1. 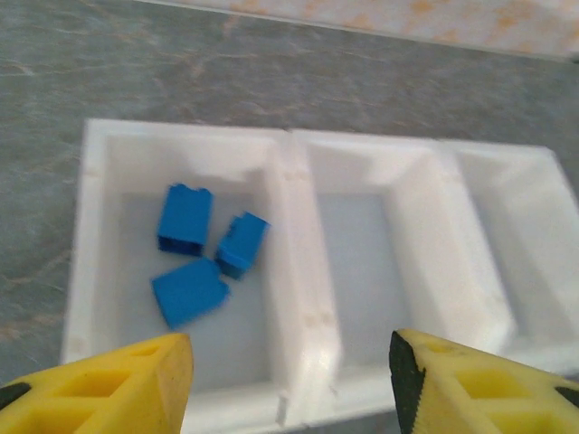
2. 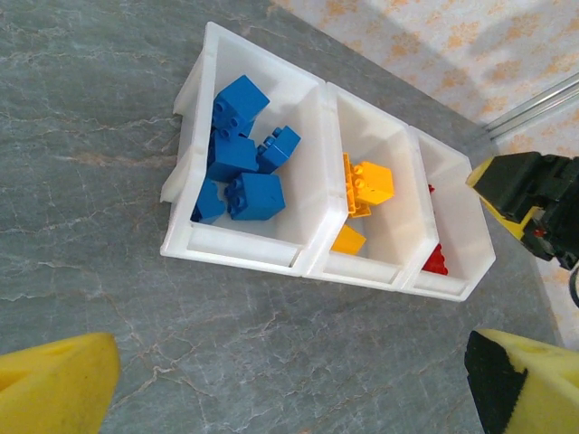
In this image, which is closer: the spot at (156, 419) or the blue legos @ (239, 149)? The spot at (156, 419)
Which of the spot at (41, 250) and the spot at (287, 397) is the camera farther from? The spot at (287, 397)
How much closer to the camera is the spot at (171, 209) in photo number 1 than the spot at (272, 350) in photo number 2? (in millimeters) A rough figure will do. 55 millimetres
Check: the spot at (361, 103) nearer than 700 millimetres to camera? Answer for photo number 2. Yep
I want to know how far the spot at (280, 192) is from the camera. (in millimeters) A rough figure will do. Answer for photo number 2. Around 317 millimetres
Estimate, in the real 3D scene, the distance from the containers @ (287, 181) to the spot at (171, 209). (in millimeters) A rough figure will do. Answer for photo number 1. Around 83 millimetres
